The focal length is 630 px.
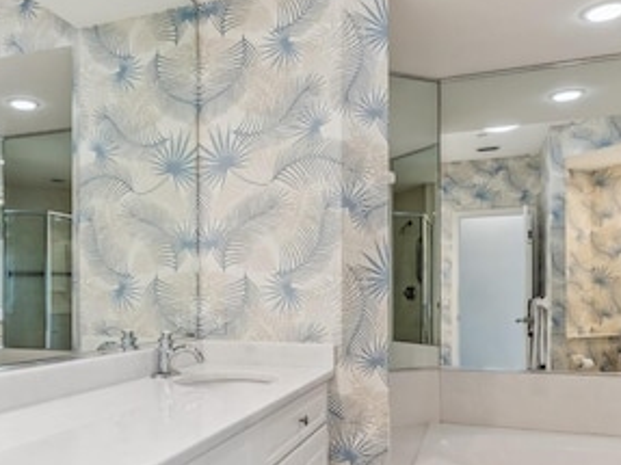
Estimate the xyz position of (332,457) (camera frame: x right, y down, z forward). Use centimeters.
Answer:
(7, 80, 219)

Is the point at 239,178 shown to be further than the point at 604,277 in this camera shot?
No

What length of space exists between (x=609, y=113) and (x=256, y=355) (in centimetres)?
200

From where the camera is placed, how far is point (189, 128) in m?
2.35

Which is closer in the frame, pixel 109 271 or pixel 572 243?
pixel 109 271

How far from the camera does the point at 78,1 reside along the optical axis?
1825 mm

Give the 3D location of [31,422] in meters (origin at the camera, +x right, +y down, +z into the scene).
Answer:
(-0.58, 0.40, 1.23)

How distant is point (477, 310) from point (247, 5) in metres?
1.75

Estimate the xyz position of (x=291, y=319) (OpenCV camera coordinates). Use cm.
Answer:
(-8, 31, 223)

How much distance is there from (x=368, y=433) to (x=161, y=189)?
1.13m

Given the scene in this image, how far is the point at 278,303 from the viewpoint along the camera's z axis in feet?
7.38

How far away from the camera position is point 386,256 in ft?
7.72

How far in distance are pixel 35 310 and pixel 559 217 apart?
2.47 metres

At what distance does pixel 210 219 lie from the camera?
92.1 inches

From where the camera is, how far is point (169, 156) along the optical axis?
2.28 meters

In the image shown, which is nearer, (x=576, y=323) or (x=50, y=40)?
(x=50, y=40)

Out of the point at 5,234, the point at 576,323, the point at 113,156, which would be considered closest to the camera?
the point at 5,234

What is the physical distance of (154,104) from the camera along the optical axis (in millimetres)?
2231

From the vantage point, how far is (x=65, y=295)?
167 cm

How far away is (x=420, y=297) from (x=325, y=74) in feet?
4.22

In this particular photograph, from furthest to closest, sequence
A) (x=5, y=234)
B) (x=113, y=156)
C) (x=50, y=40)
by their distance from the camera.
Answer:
(x=113, y=156) > (x=50, y=40) > (x=5, y=234)

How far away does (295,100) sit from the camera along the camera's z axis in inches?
90.3

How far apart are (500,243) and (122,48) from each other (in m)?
1.98
